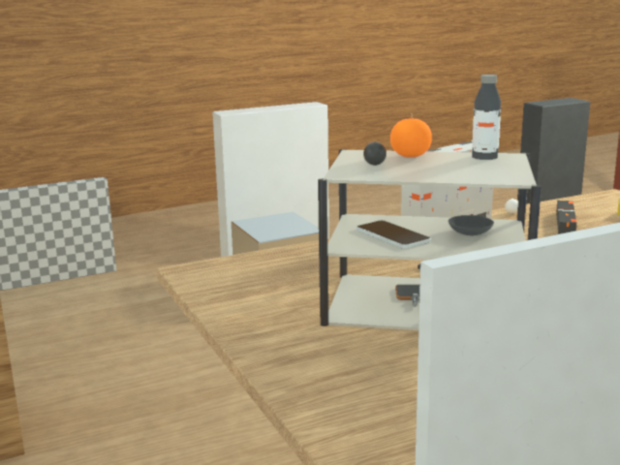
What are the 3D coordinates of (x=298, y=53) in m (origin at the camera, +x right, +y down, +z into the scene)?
(-0.074, -1.184, 5.167)

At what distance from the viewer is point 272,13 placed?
16.385ft

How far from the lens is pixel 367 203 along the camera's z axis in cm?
498.7

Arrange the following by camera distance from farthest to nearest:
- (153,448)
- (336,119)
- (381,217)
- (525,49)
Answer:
(525,49), (336,119), (153,448), (381,217)

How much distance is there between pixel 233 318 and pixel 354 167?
37.5 cm

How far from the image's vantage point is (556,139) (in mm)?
3590

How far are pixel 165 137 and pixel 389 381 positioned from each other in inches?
149.89

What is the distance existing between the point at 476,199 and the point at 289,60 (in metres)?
3.356

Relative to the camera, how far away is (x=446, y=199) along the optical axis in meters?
1.931

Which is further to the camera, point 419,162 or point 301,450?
point 419,162

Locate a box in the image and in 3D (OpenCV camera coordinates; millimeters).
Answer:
(566, 217), at (649, -38, 1977)

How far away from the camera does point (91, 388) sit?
2808 millimetres

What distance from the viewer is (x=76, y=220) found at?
3769 mm

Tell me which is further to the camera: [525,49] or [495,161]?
[525,49]

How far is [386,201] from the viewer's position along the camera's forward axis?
5.043m

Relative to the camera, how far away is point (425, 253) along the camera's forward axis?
1430mm

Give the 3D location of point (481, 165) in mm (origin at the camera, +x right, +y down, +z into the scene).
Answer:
(326, -128, 1479)

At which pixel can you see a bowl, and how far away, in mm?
[471, 224], 1564 mm

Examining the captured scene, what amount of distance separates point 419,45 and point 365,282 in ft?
14.080
